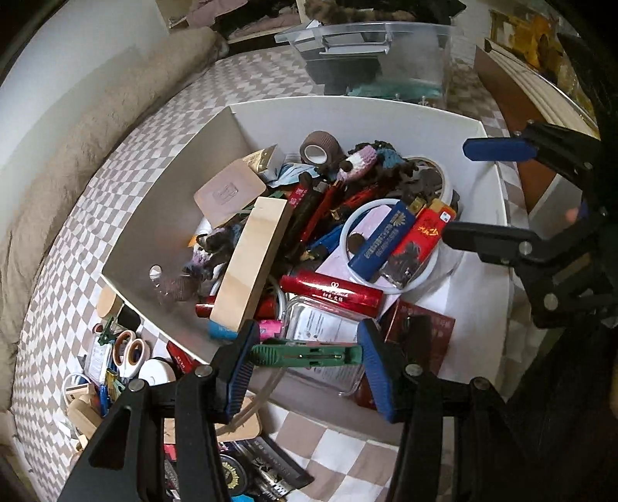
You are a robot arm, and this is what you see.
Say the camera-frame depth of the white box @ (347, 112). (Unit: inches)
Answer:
About 8.5 in.
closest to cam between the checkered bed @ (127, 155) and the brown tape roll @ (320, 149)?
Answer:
The brown tape roll.
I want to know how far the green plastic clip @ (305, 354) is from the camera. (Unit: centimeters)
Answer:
About 9.8 cm.
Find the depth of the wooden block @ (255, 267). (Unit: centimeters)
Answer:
About 19.4 cm.
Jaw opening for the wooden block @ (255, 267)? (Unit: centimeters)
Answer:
About 3.6 cm.
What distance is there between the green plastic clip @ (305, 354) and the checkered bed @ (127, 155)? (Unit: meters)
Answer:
About 0.789 m.
